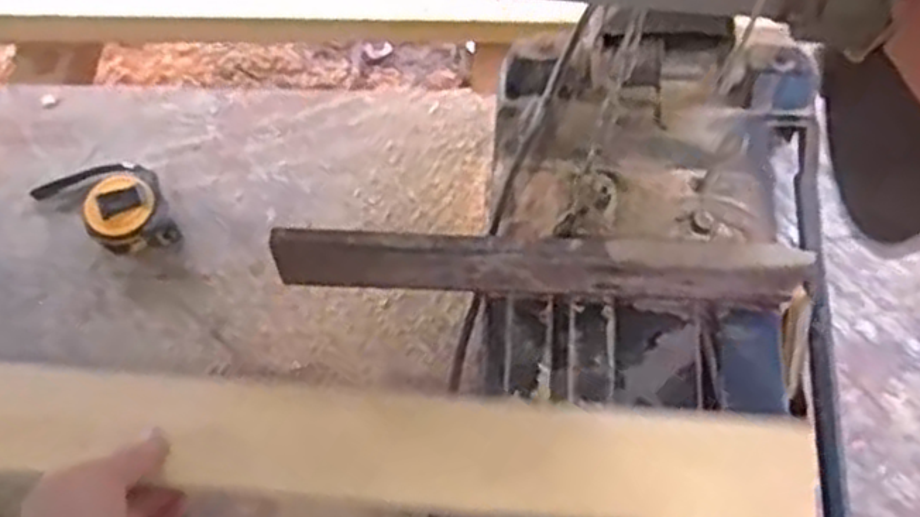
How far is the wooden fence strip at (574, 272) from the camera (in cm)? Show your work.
Endpoints: (272, 258), (812, 275)
Real size ~ 37.2 cm
Size in pixels = sqrt((812 - 272)**2 + (275 - 258)**2) = 540 px
Focal length ~ 980 px
Distance from the camera = focal length * real size / size in pixels = 980 * 37.2 / 540 = 67.5 cm
